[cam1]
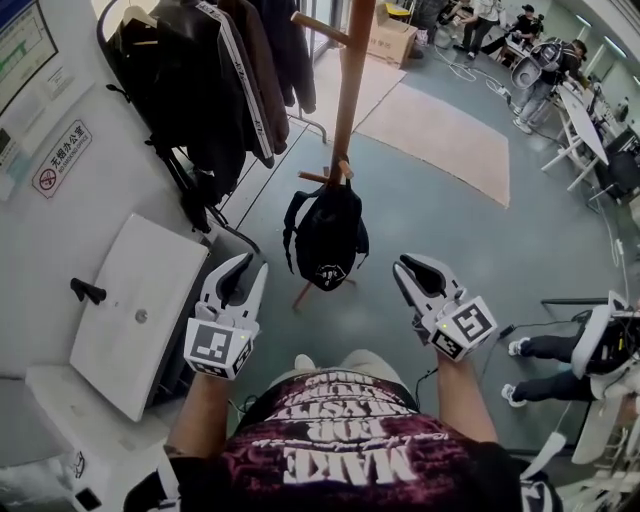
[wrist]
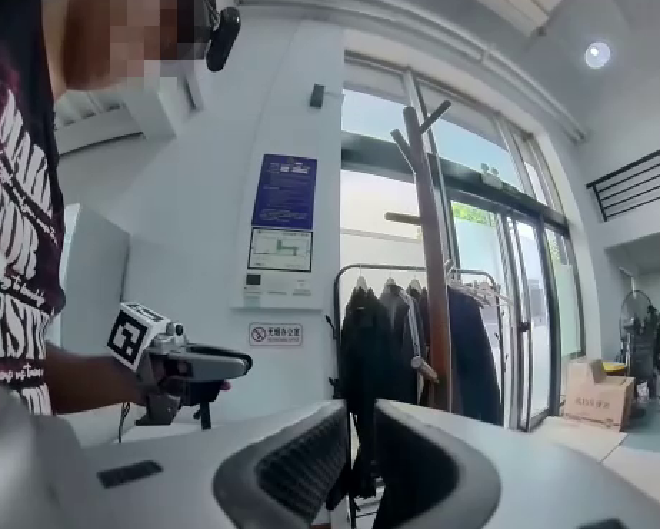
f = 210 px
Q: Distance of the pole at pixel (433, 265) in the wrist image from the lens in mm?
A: 340 millimetres
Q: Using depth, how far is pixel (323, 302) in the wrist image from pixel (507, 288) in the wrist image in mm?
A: 1826 millimetres
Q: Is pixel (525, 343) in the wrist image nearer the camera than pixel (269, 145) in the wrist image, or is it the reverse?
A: pixel (269, 145) in the wrist image
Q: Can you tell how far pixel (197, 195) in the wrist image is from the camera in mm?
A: 1081 millimetres
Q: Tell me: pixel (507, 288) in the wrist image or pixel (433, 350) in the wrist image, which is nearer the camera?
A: pixel (433, 350) in the wrist image
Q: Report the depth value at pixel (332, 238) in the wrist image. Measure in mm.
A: 1107 millimetres
